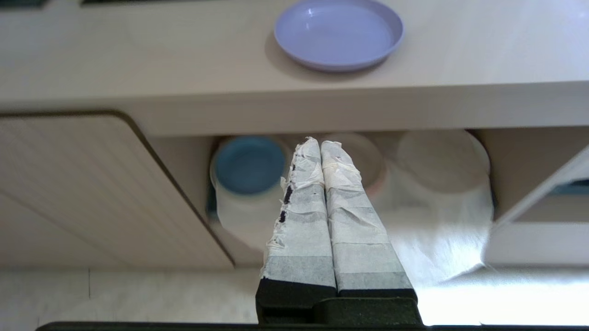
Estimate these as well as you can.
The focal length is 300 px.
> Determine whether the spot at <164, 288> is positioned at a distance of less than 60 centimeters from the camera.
no
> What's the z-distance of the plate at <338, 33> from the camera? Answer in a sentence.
Looking through the camera, the plate at <338, 33> is about 48.8 centimeters away.
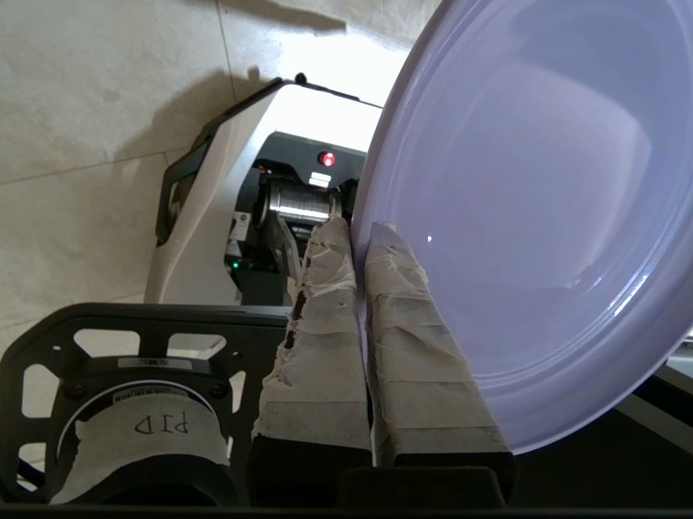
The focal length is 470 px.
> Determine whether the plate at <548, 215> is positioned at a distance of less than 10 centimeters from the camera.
no
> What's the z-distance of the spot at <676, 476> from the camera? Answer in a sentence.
Looking through the camera, the spot at <676, 476> is about 26.7 centimeters away.
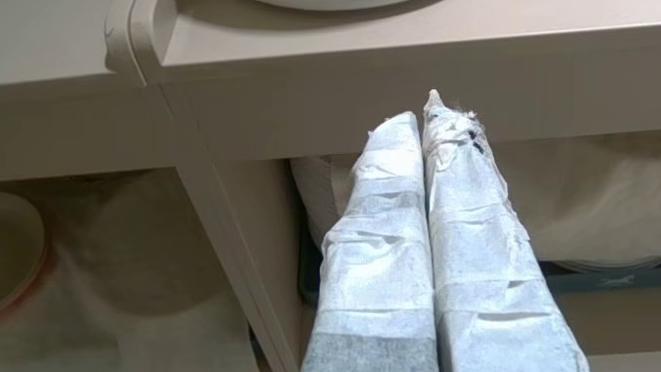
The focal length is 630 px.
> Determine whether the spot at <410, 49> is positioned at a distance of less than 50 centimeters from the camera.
yes
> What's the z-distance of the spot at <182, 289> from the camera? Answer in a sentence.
Looking through the camera, the spot at <182, 289> is about 77.3 centimeters away.
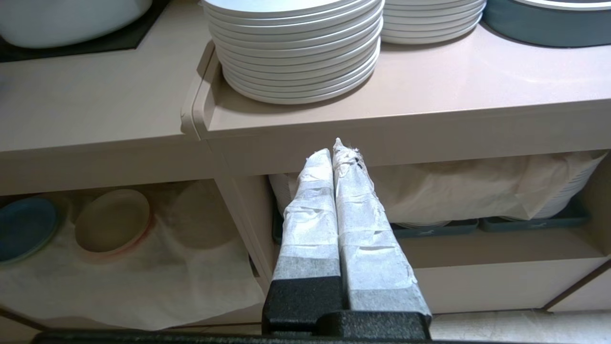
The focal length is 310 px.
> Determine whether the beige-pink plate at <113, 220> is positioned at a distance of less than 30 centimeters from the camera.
no
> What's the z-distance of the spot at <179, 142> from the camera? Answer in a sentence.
Looking through the camera, the spot at <179, 142> is about 40.6 centimeters away.
